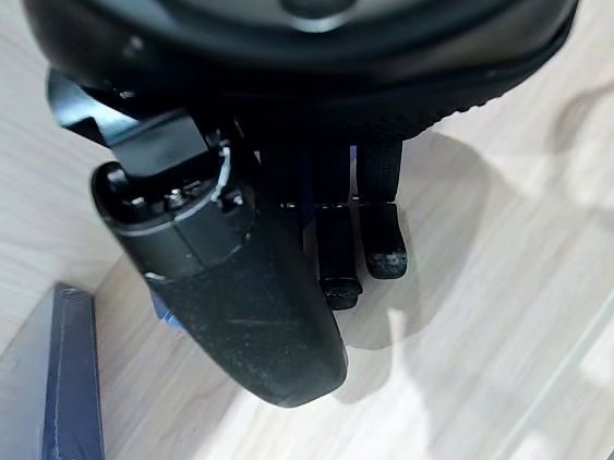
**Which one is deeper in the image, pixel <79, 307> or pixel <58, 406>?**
pixel <79, 307>

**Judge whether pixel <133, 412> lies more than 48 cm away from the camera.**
no

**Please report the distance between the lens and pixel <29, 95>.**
24.3 cm

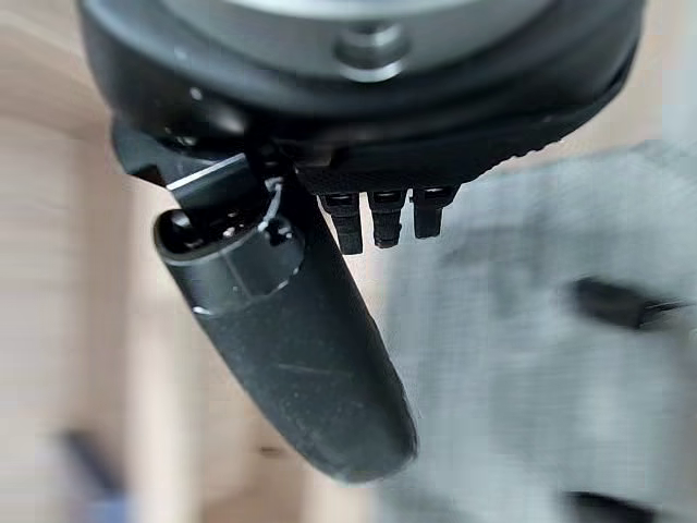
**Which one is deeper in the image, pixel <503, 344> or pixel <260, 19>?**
pixel <503, 344>

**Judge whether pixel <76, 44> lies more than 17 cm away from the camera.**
yes

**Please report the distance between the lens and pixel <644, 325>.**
47.1 cm

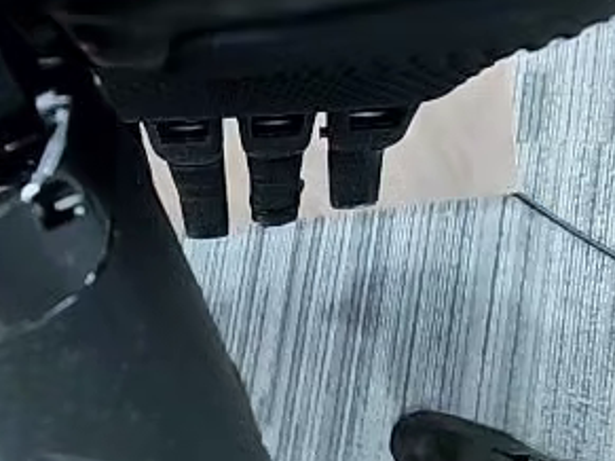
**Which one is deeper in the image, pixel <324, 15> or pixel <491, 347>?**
pixel <491, 347>

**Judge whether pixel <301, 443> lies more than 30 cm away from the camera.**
yes

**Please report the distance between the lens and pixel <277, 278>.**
67.0 cm

